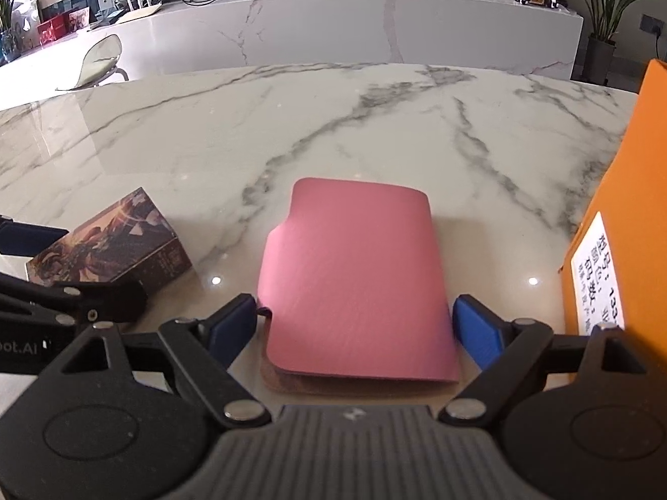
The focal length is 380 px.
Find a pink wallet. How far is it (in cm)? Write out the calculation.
Position in the image: (358, 280)
Opposite edges: (258, 281), (444, 280)
Size in pixels = √((444 - 258)² + (281 - 280)²) = 186 px
Real size ≈ 7.7 cm
Distance from the camera = focal length · real size / size in pixels = 380 · 7.7 / 186 = 15.7 cm
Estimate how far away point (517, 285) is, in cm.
16.8
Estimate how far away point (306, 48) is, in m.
1.29
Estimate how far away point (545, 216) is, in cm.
20.2
